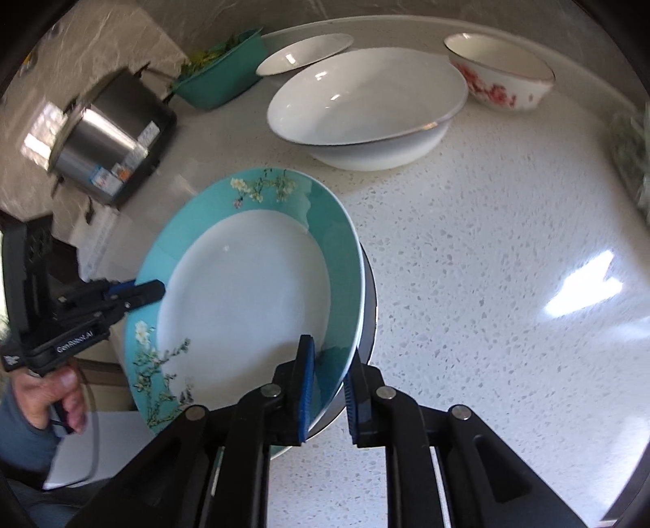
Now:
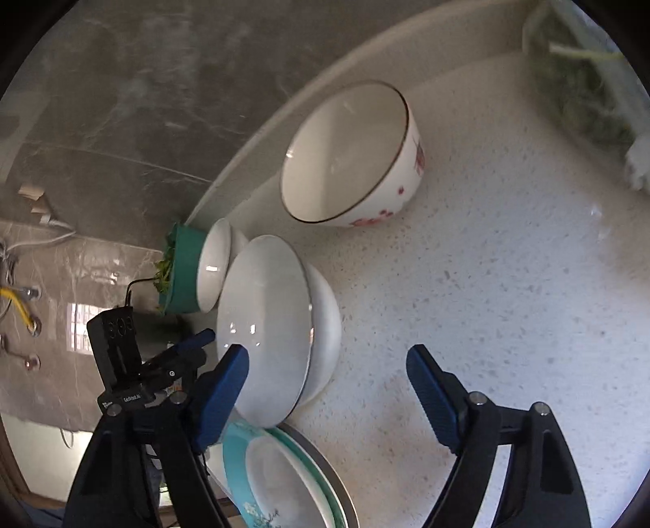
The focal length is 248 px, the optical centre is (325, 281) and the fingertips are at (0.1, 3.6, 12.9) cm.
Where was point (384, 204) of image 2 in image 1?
[517, 92]
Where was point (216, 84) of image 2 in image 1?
out of view
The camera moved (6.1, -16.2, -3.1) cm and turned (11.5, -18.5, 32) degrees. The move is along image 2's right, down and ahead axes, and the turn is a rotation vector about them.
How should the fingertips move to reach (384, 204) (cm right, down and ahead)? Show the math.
Match in image 1: (517, 92)
Lens distortion: too large to triangulate
Depth by eye ≈ 13.8 cm
Right of the camera ≈ 3.5 cm
Down from the camera ≈ -4.5 cm
Offset = (right, down, depth) - fingertips = (3.5, -4.5, 13.8) - (0.1, 3.6, 12.9) = (3.4, -8.1, 0.9) cm
Between the fingers? no
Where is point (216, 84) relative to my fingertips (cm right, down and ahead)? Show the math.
Match in image 1: out of view, so can't triangulate
Depth by eye ≈ 16.5 cm
Right of the camera ≈ -10.6 cm
Down from the camera ≈ -19.2 cm
Offset = (right, down, depth) - fingertips = (-10.6, -19.2, 16.5) - (0.1, 3.6, 12.9) = (-10.7, -22.8, 3.6) cm
Between the fingers? no
